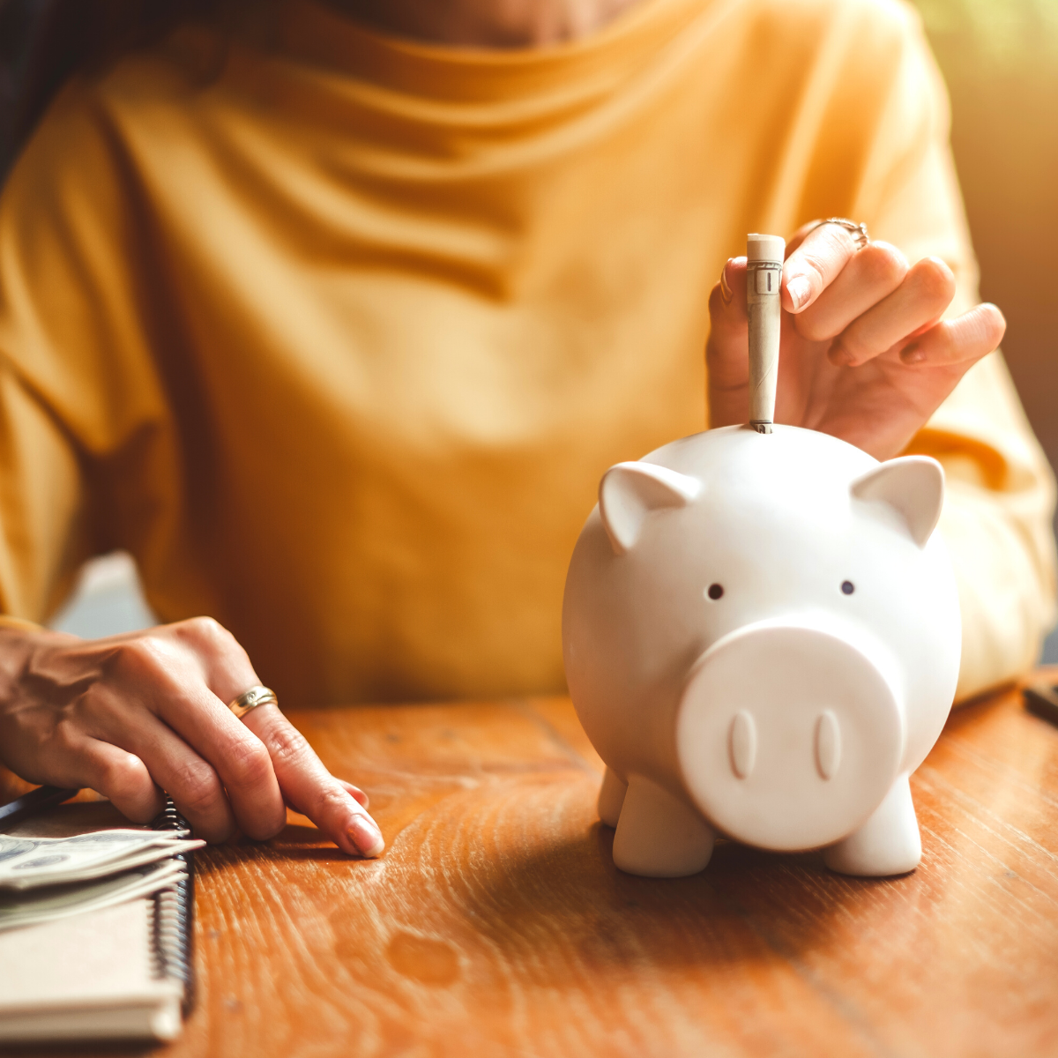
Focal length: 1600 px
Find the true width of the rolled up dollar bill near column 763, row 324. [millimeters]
10 mm wide.
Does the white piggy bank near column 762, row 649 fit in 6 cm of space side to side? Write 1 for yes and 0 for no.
0
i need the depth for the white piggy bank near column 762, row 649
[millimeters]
The white piggy bank near column 762, row 649 sits about 460 mm away.
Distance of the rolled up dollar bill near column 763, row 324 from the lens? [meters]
Depth: 0.51 m.
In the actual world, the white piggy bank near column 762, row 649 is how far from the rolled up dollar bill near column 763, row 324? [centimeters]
Roughly 11 cm.
